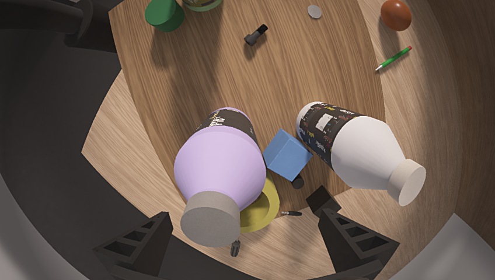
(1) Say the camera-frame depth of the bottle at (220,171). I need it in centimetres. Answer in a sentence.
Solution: From where the picture was taken, the bottle at (220,171) is about 9.9 cm away.
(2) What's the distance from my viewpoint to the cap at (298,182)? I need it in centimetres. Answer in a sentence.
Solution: Relative to the camera, the cap at (298,182) sits at a depth of 24.4 cm.
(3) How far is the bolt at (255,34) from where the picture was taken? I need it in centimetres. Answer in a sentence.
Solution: Measured from the camera, the bolt at (255,34) is 19.2 cm away.
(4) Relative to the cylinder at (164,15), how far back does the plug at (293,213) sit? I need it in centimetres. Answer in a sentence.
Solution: In this image, the plug at (293,213) is behind the cylinder at (164,15) by roughly 12.9 cm.
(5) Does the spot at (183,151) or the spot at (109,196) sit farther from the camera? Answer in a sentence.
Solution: Between the spot at (183,151) and the spot at (109,196), the one lying at greater depth is the spot at (109,196).
